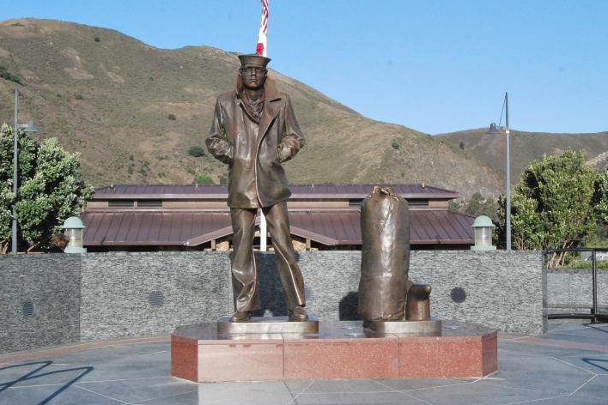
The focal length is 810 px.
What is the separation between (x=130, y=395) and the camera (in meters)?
9.16

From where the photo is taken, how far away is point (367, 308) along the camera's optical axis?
35.7 ft

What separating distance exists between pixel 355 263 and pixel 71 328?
17.1 feet

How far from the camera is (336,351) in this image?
10.1m

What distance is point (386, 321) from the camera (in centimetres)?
1065

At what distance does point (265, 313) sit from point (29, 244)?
27.8 m

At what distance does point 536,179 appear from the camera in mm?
44000

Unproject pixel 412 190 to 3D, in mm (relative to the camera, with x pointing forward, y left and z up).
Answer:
(33625, -4488, 479)

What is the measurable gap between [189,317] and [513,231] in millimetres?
31266

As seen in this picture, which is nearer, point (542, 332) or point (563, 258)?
point (542, 332)

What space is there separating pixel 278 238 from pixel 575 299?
12.1m

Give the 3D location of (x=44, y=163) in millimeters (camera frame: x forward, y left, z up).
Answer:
(39867, 12695, 1911)

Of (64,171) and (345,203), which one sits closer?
(345,203)

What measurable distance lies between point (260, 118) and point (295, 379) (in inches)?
131

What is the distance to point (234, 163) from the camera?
10.5m

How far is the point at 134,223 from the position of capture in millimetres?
31388

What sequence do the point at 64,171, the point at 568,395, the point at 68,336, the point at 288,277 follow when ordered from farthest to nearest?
the point at 64,171 > the point at 68,336 > the point at 288,277 > the point at 568,395

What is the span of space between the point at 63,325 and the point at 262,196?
5.54m

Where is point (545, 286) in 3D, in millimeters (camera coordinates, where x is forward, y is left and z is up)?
(14844, -4405, -1525)

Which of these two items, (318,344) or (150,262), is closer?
(318,344)

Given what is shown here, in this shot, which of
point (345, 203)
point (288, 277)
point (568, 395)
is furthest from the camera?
point (345, 203)

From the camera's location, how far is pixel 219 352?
996 centimetres

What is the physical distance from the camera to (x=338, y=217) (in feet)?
106
